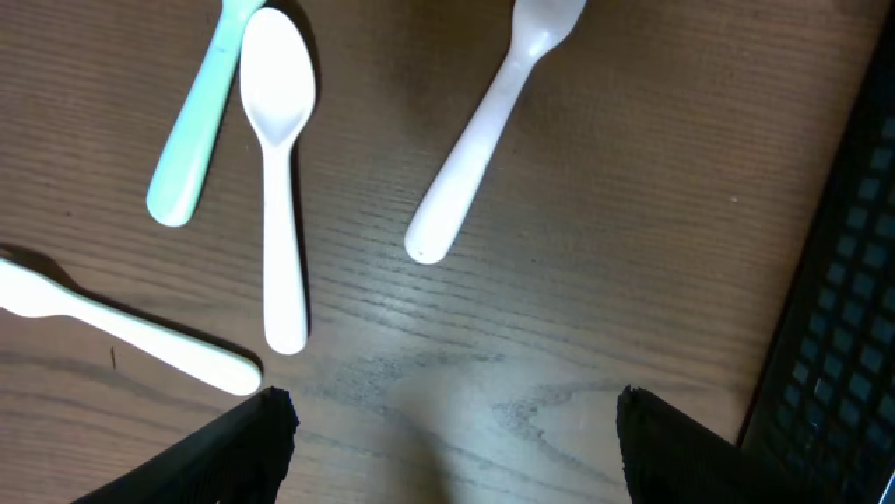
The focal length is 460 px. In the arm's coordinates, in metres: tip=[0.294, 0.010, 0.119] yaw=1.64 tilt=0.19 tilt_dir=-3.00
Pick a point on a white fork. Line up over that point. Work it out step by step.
White fork: pixel (481, 140)
Spot straight below the gripper: (453, 251)
Gap right in the picture ≈ 0.012 m
Gap up in the picture ≈ 0.052 m
Picture right, in the arm's axes = (cos(yaw), sin(yaw)) = (cos(1.64), sin(1.64)) = (-0.069, 0.998)
Picture up, in the arm's axes = (-sin(yaw), cos(yaw)) = (-0.998, -0.069)
Move = gap right × picture right + gap up × picture up = 0.012 × (-0.069, 0.998) + 0.052 × (-0.998, -0.069) = (-0.053, 0.008) m
Target = tip + move = (0.294, 0.010) + (-0.053, 0.008) = (0.241, 0.018) m
Length of the move = √((-0.053)² + 0.008²) = 0.054 m
Lined up already (within 0.02 m)? 0.054 ≥ 0.02, so no
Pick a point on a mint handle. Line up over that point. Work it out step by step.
Mint handle: pixel (189, 147)
Spot straight below the gripper: (453, 251)
Gap right in the picture ≈ -0.121 m
Gap up in the picture ≈ 0.048 m
Picture right, in the arm's axes = (cos(yaw), sin(yaw)) = (cos(1.64), sin(1.64)) = (-0.069, 0.998)
Picture up, in the arm's axes = (-sin(yaw), cos(yaw)) = (-0.998, -0.069)
Move = gap right × picture right + gap up × picture up = -0.121 × (-0.069, 0.998) + 0.048 × (-0.998, -0.069) = (-0.040, -0.124) m
Target = tip + move = (0.294, 0.010) + (-0.040, -0.124) = (0.254, -0.114) m
Length of the move = √((-0.040)² + (-0.124)²) = 0.130 m
Lined up already (within 0.02 m)? 0.130 ≥ 0.02, so no
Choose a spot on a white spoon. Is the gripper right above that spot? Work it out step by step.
White spoon: pixel (277, 182)
Spot straight below the gripper: (453, 251)
Gap right in the picture ≈ -0.081 m
Gap up in the picture ≈ 0.033 m
Picture right, in the arm's axes = (cos(yaw), sin(yaw)) = (cos(1.64), sin(1.64)) = (-0.069, 0.998)
Picture up, in the arm's axes = (-sin(yaw), cos(yaw)) = (-0.998, -0.069)
Move = gap right × picture right + gap up × picture up = -0.081 × (-0.069, 0.998) + 0.033 × (-0.998, -0.069) = (-0.027, -0.083) m
Target = tip + move = (0.294, 0.010) + (-0.027, -0.083) = (0.267, -0.073) m
Length of the move = √((-0.027)² + (-0.083)²) = 0.087 m
Lined up (within 0.02 m)? 0.087 ≥ 0.02, so no
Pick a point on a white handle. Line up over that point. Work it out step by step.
White handle: pixel (126, 329)
Spot straight below the gripper: (453, 251)
Gap right in the picture ≈ -0.171 m
Gap up in the picture ≈ -0.045 m
Picture right, in the arm's axes = (cos(yaw), sin(yaw)) = (cos(1.64), sin(1.64)) = (-0.069, 0.998)
Picture up, in the arm's axes = (-sin(yaw), cos(yaw)) = (-0.998, -0.069)
Move = gap right × picture right + gap up × picture up = -0.171 × (-0.069, 0.998) + (-0.045) × (-0.998, -0.069) = (0.057, -0.168) m
Target = tip + move = (0.294, 0.010) + (0.057, -0.168) = (0.351, -0.158) m
Length of the move = √(0.057² + (-0.168)²) = 0.177 m
Lined up already (within 0.02 m)? 0.177 ≥ 0.02, so no
